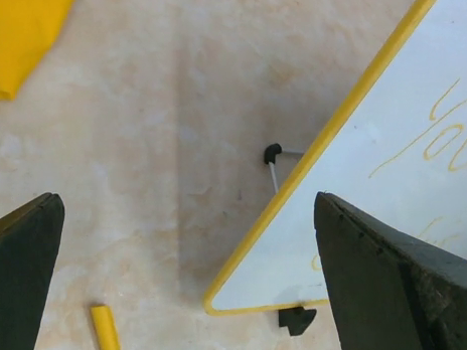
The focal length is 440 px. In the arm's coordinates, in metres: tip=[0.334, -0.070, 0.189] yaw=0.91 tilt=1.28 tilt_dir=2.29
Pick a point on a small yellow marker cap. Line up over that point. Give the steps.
Small yellow marker cap: at (101, 313)
Spot straight below the gripper: (47, 252)
Gap right in the image ≈ 0.038 m
Gap up in the image ≈ -0.038 m
Image right, in the arm's axes = (cos(yaw), sin(yaw)) = (cos(0.91), sin(0.91)) = (0.614, 0.790)
Image up, in the arm's axes = (-sin(yaw), cos(yaw)) = (-0.790, 0.614)
Move = gap right * image right + gap up * image up = 0.038 * (0.614, 0.790) + (-0.038) * (-0.790, 0.614) = (0.053, 0.007) m
Goal = tip + move = (0.334, -0.070) + (0.053, 0.007) = (0.387, -0.063) m
Distance to move = sqrt(0.053^2 + 0.007^2) = 0.053 m
Already lined up (within 0.02 m)? 0.053 >= 0.02, so no
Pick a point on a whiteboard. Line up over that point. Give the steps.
Whiteboard: at (460, 141)
Spot straight below the gripper: (47, 252)
Gap right in the image ≈ 0.213 m
Gap up in the image ≈ 0.068 m
Image right, in the arm's axes = (cos(yaw), sin(yaw)) = (cos(0.91), sin(0.91)) = (0.614, 0.790)
Image up, in the arm's axes = (-sin(yaw), cos(yaw)) = (-0.790, 0.614)
Move = gap right * image right + gap up * image up = 0.213 * (0.614, 0.790) + 0.068 * (-0.790, 0.614) = (0.077, 0.210) m
Goal = tip + move = (0.334, -0.070) + (0.077, 0.210) = (0.411, 0.140) m
Distance to move = sqrt(0.077^2 + 0.210^2) = 0.224 m
Already lined up (within 0.02 m)? 0.224 >= 0.02, so no
